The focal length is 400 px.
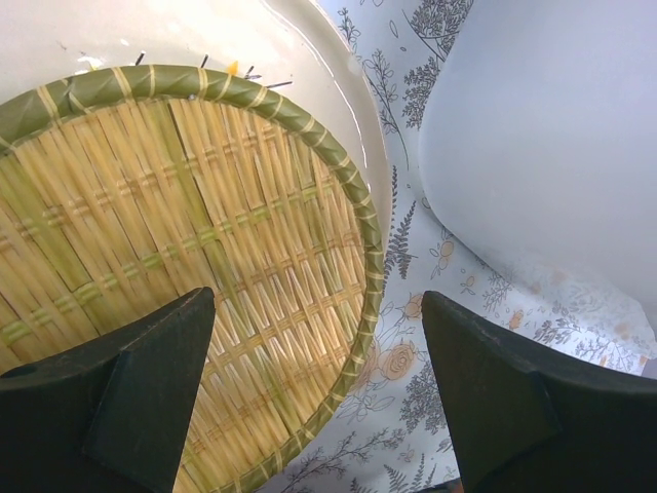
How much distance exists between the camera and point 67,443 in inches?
2.56

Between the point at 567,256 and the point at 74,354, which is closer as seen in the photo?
the point at 74,354

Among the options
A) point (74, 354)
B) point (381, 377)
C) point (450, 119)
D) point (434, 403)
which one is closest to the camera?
point (74, 354)

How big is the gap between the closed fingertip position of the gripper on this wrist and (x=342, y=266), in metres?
0.04

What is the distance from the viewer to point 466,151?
0.20m

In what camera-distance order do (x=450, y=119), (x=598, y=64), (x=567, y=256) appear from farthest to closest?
(x=450, y=119), (x=567, y=256), (x=598, y=64)

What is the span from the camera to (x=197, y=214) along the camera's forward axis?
0.15 m

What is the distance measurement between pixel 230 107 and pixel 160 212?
4.4cm

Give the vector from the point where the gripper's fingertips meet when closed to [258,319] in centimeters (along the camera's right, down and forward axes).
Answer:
(-2.6, 1.2, 2.7)

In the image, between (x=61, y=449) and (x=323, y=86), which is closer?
(x=61, y=449)

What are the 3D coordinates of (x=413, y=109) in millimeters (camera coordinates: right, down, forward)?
(52, -79, 224)

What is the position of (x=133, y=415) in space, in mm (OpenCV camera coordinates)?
(-41, 36, 88)

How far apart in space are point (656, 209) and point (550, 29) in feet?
0.30

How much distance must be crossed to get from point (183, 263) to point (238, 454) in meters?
0.09

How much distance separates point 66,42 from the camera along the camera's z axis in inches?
4.93

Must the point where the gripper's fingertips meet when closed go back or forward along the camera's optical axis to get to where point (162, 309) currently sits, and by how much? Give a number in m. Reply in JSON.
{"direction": "back", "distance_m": 0.031}

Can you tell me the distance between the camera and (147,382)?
0.308ft

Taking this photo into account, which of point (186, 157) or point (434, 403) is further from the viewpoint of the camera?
point (434, 403)

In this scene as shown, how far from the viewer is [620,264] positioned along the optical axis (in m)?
0.15

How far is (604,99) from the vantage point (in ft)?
0.47

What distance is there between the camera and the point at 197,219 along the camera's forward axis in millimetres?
149

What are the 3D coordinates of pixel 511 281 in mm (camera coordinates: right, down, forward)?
(153, 25, 320)

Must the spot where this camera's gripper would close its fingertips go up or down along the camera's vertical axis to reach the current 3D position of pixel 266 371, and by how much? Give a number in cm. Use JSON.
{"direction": "down", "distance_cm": 3.7}

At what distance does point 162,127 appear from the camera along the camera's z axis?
12.9 cm

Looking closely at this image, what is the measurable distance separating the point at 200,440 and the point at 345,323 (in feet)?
0.27

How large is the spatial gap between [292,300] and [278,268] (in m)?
0.02
